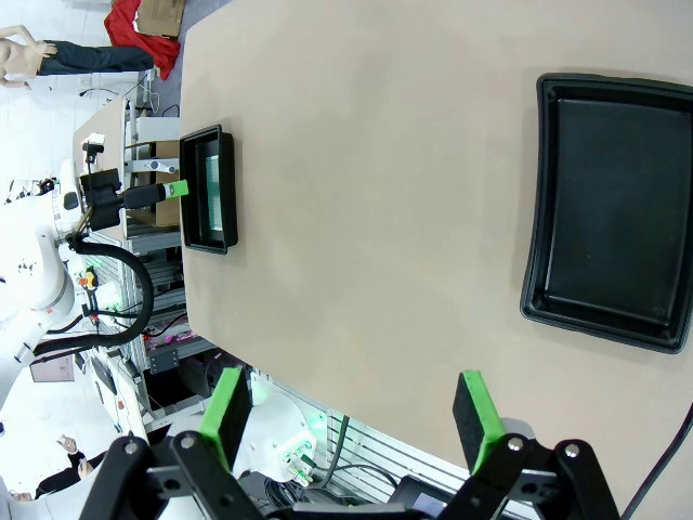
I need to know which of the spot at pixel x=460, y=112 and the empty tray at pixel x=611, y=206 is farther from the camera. spot at pixel x=460, y=112
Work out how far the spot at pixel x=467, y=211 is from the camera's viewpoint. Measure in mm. 333
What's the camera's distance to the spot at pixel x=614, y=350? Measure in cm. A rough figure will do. 26
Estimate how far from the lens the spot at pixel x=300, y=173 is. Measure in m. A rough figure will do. 0.46
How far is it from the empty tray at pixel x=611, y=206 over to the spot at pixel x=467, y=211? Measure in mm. 129
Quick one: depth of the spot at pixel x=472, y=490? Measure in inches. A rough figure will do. 3
